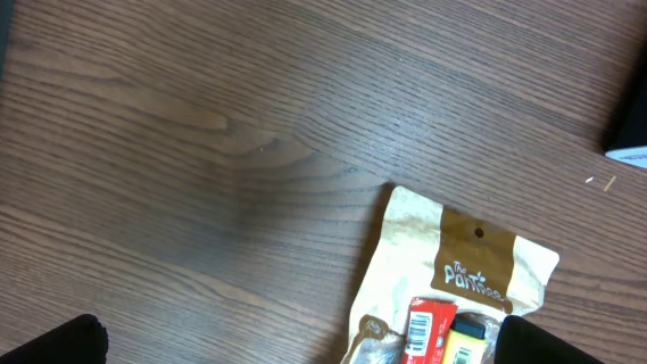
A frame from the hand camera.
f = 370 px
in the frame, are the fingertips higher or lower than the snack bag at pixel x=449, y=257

lower

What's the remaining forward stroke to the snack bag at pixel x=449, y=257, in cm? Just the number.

14.8

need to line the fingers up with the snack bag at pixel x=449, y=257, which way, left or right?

right

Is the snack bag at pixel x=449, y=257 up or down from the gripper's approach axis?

down

